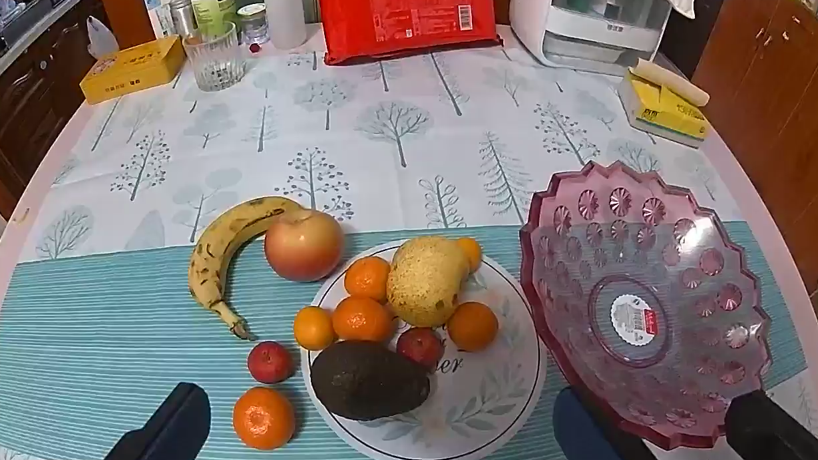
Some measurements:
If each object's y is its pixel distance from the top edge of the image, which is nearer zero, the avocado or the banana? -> the banana
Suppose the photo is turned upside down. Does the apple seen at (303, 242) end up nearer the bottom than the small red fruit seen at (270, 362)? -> yes
